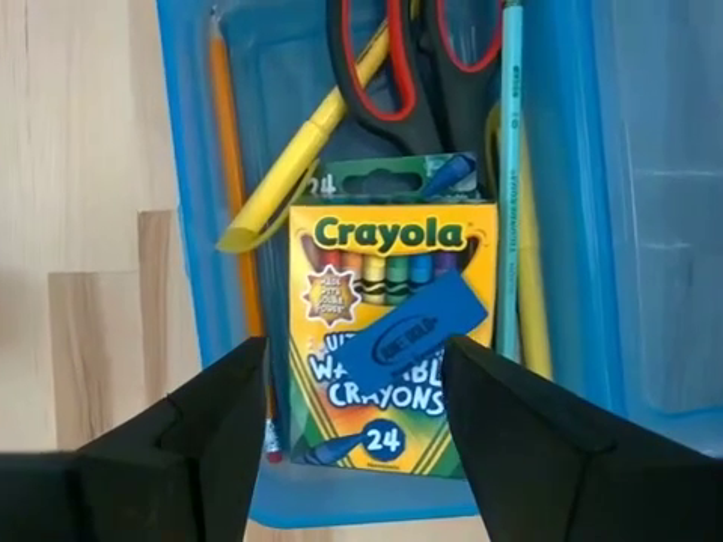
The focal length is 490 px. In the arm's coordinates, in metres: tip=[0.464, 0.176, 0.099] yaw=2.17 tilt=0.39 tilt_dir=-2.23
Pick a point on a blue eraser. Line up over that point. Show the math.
Blue eraser: at (417, 334)
Spot straight below the gripper: (363, 327)
Gap right in the picture ≈ 0.019 m
Gap up in the picture ≈ -0.002 m
Picture right, in the arm's axes = (cos(yaw), sin(yaw)) = (cos(2.17), sin(2.17)) = (-0.564, 0.826)
Picture up, in the arm's axes = (-sin(yaw), cos(yaw)) = (-0.826, -0.564)
Move = gap right * picture right + gap up * picture up = 0.019 * (-0.564, 0.826) + (-0.002) * (-0.826, -0.564) = (-0.009, 0.017) m
Target = tip + move = (0.464, 0.176) + (-0.009, 0.017) = (0.455, 0.193) m
Distance to move = sqrt((-0.009)^2 + 0.017^2) = 0.019 m
Lined up before the move (within 0.02 m)? 0.019 < 0.02, so yes
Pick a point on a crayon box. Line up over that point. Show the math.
Crayon box: at (389, 240)
Spot straight below the gripper: (363, 327)
Gap right in the picture ≈ 0.009 m
Gap up in the picture ≈ 0.030 m
Picture right, in the arm's axes = (cos(yaw), sin(yaw)) = (cos(2.17), sin(2.17)) = (-0.564, 0.826)
Picture up, in the arm's axes = (-sin(yaw), cos(yaw)) = (-0.826, -0.564)
Move = gap right * picture right + gap up * picture up = 0.009 * (-0.564, 0.826) + 0.030 * (-0.826, -0.564) = (-0.030, -0.009) m
Target = tip + move = (0.464, 0.176) + (-0.030, -0.009) = (0.434, 0.167) m
Distance to move = sqrt((-0.030)^2 + (-0.009)^2) = 0.031 m
Lined up before the move (within 0.02 m)? 0.031 >= 0.02, so no
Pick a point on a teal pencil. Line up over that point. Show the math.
Teal pencil: at (512, 151)
Spot straight below the gripper: (363, 327)
Gap right in the picture ≈ 0.055 m
Gap up in the picture ≈ 0.065 m
Picture right, in the arm's axes = (cos(yaw), sin(yaw)) = (cos(2.17), sin(2.17)) = (-0.564, 0.826)
Picture up, in the arm's axes = (-sin(yaw), cos(yaw)) = (-0.826, -0.564)
Move = gap right * picture right + gap up * picture up = 0.055 * (-0.564, 0.826) + 0.065 * (-0.826, -0.564) = (-0.085, 0.009) m
Target = tip + move = (0.464, 0.176) + (-0.085, 0.009) = (0.379, 0.185) m
Distance to move = sqrt((-0.085)^2 + 0.009^2) = 0.085 m
Lined up before the move (within 0.02 m)? 0.085 >= 0.02, so no
